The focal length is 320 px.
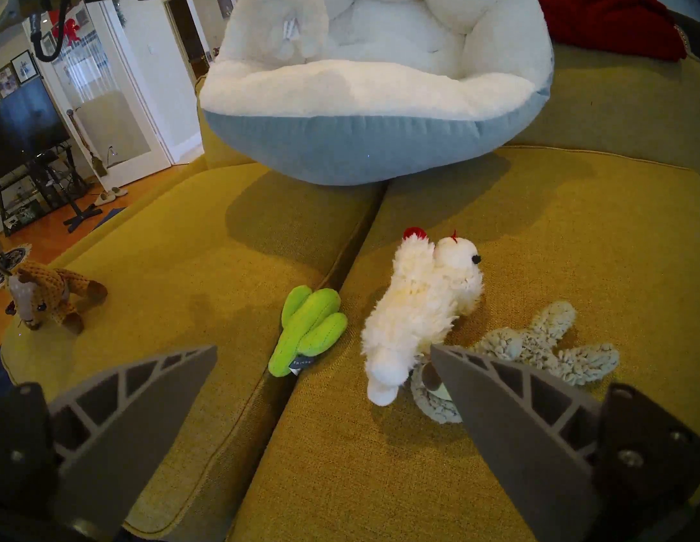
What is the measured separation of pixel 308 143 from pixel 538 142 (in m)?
0.445

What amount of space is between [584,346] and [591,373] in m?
0.021

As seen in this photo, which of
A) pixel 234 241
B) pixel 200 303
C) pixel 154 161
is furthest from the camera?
pixel 154 161

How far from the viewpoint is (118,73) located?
2.432 meters

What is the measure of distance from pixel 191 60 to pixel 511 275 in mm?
4494

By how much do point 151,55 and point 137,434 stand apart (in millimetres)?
3939

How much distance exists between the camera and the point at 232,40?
44.0 centimetres

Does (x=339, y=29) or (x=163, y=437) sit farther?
(x=339, y=29)

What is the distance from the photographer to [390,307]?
23.5 cm

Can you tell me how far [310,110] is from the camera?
339 millimetres

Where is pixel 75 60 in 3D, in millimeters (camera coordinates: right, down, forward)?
(-2617, -2041, 2251)

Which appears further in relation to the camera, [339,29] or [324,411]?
[339,29]

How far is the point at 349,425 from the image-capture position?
246 mm

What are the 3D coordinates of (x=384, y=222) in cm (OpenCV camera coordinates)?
(4.9, -6.7, 43.9)

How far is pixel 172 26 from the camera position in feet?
9.275

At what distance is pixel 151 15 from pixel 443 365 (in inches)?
162.28

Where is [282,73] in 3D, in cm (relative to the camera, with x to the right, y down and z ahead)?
(-8.4, -25.3, 37.4)

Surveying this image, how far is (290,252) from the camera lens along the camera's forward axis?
0.426 meters

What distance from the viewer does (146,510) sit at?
0.741 ft

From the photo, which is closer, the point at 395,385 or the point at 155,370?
the point at 155,370

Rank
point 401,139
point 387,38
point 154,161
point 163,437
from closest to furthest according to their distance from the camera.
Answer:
point 163,437
point 401,139
point 387,38
point 154,161

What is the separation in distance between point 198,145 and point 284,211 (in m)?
3.691

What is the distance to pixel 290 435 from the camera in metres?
0.258
